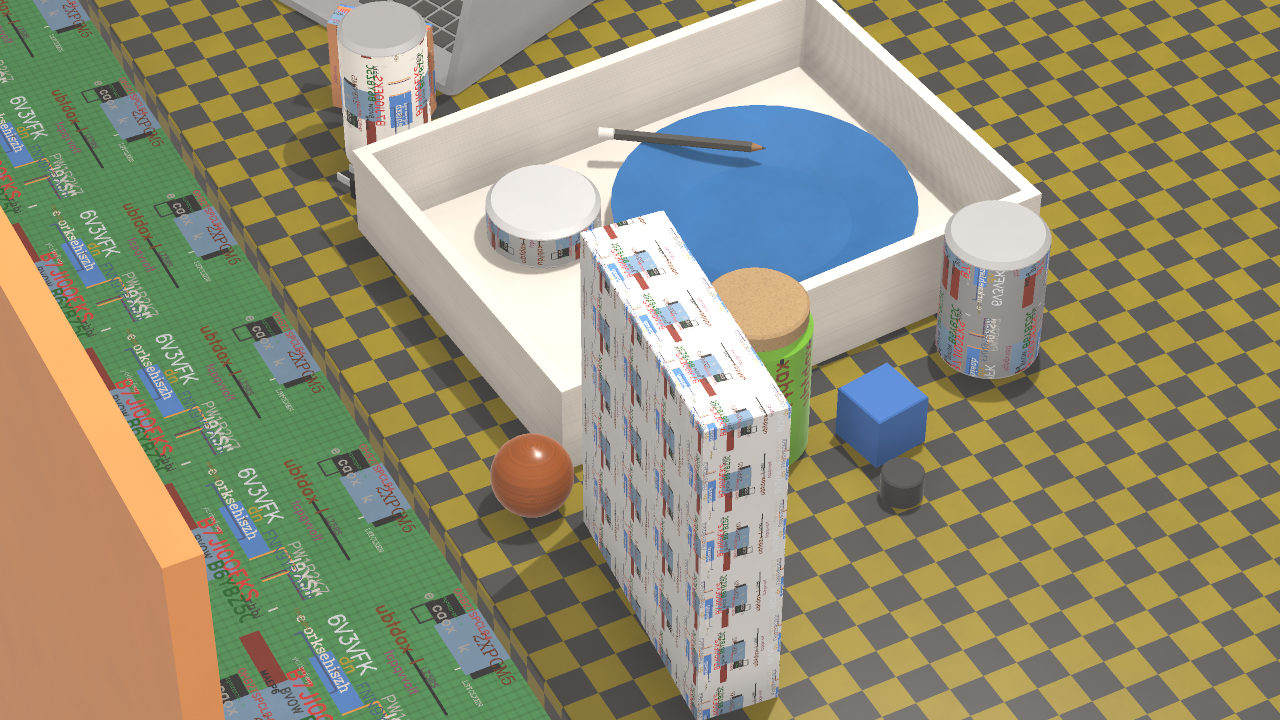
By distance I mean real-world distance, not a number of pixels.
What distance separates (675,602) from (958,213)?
0.394 metres

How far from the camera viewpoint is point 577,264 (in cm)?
245.0

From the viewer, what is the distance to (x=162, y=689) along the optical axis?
156.9 cm

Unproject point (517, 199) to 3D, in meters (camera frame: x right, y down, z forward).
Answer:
(-0.090, -0.118, 2.450)

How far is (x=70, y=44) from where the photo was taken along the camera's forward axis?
13.608ft

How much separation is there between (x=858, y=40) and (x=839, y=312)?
0.901ft

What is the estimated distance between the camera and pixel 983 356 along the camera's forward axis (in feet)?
7.698

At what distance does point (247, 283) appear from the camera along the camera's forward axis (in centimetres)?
382.1

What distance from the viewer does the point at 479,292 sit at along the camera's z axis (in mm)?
2319

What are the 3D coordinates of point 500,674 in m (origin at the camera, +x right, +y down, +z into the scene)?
(-0.141, 0.319, 3.385)

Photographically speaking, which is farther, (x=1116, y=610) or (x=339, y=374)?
(x=339, y=374)

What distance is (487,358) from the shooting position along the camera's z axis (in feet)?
7.694

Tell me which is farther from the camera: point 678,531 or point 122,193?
point 122,193

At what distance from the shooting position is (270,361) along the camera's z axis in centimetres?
372.5

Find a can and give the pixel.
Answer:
(382, 72)

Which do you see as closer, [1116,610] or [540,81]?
[1116,610]

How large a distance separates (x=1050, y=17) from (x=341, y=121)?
57.5 cm

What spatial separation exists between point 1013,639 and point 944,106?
1.541 feet
